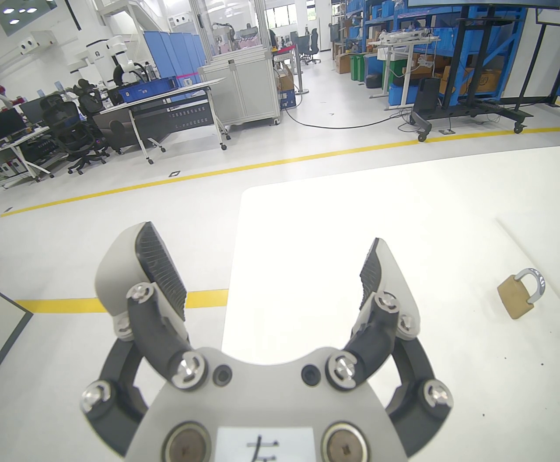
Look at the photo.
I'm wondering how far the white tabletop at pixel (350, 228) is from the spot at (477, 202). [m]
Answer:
approximately 0.24 meters
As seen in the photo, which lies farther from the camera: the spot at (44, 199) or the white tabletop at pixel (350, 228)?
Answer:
the spot at (44, 199)
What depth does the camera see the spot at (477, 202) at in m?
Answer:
approximately 0.36 meters
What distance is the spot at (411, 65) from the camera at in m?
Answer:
approximately 2.07 meters
